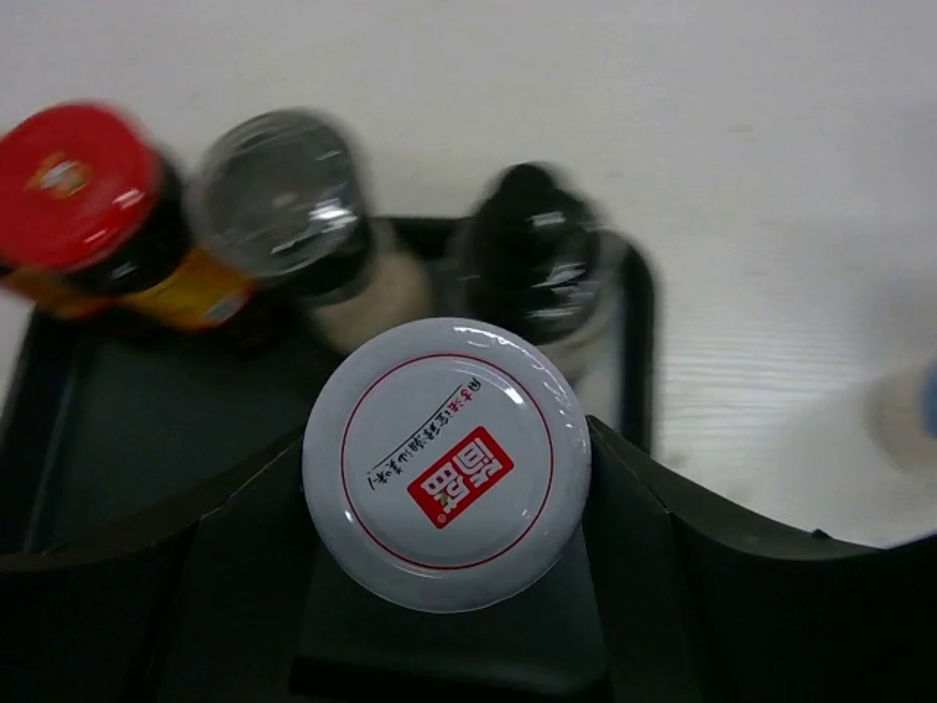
<question>How wide does the hand have to open to take the pale lid located at <447, 447>, in centimetres? Just the number.</question>
<answer>6.1</answer>
<question>How far away does the grey-lidded jar located at <274, 201> sit from the point where this was shot, in centimetres? Just the number.</question>
<answer>19.3</answer>
<question>The pale lid located at <447, 447> is how far from the camera, in centimetres? Just the number.</question>
<answer>12.3</answer>
